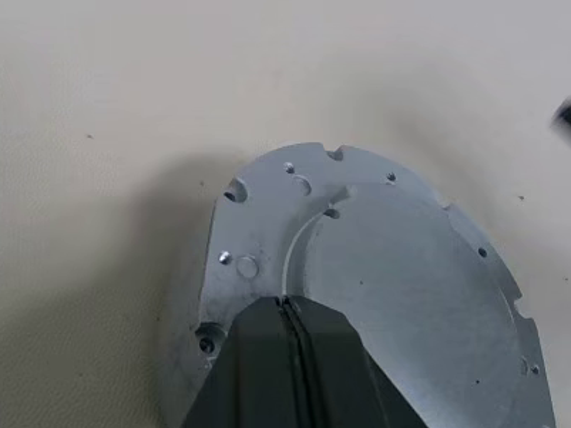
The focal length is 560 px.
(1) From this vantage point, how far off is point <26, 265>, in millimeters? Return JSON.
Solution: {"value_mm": 113}
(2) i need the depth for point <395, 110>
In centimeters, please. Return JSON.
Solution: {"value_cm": 22.1}
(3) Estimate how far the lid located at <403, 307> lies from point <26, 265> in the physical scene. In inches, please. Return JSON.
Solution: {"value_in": 3.1}
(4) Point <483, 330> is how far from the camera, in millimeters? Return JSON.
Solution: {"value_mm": 126}
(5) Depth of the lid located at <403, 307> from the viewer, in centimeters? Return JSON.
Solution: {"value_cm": 11.8}
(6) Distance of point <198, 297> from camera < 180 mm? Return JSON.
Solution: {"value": true}
